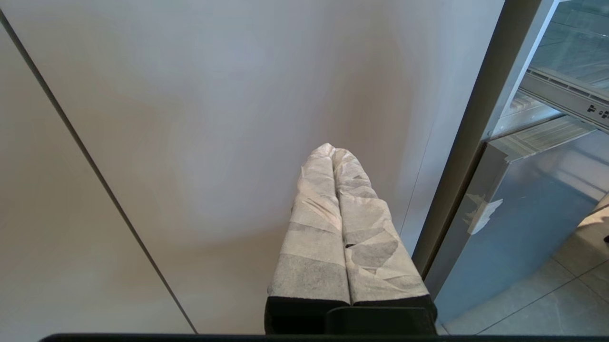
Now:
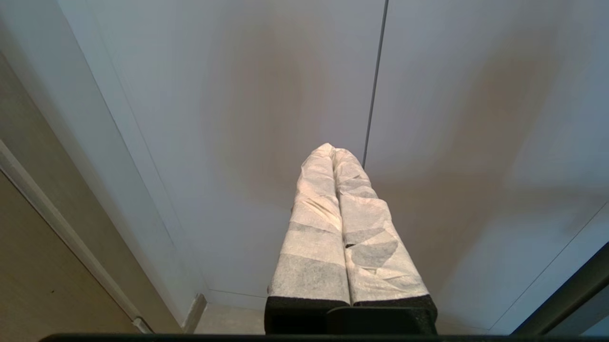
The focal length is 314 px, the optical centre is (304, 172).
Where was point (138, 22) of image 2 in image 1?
out of view
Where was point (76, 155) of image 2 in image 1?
out of view
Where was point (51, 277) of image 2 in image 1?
out of view
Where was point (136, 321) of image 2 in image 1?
out of view
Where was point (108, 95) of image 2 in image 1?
out of view
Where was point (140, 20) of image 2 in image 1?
out of view
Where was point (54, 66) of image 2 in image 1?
out of view
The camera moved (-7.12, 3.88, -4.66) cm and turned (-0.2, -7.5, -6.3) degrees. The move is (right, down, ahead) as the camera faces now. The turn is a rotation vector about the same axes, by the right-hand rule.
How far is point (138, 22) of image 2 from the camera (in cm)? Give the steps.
Match in image 1: out of view, so can't triangulate
Estimated depth ≈ 48.1 cm
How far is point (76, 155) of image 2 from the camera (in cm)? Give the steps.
Match in image 1: out of view, so can't triangulate
Estimated depth ≈ 54.7 cm
